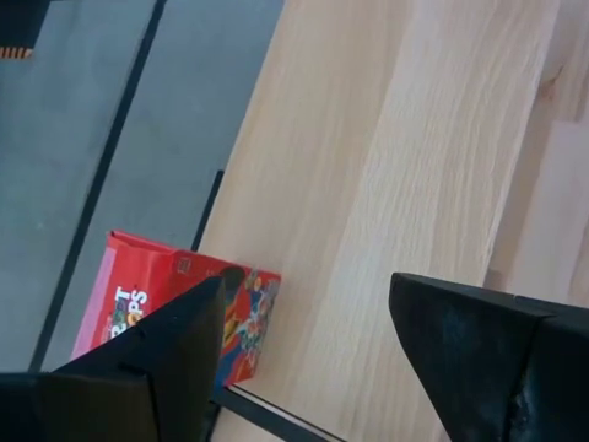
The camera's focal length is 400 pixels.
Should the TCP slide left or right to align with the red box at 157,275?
From what I can see, left.
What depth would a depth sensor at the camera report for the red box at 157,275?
Approximately 174 mm.
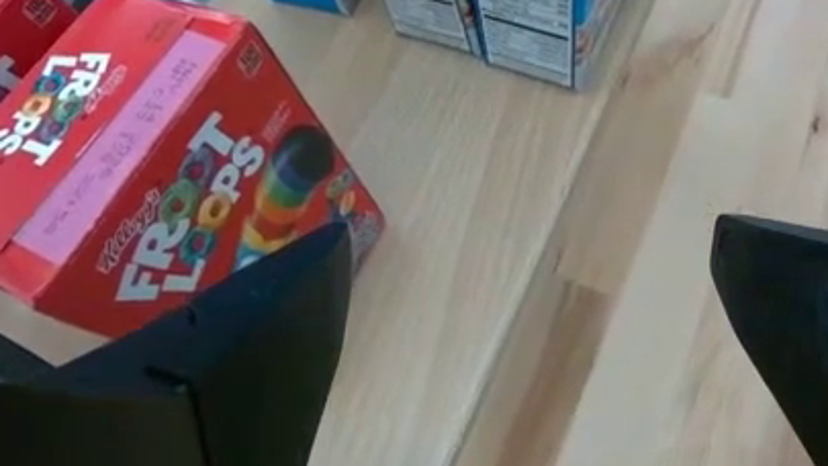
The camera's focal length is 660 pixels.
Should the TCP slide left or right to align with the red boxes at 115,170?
From what I can see, left.
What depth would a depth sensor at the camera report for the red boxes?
Approximately 133 mm.
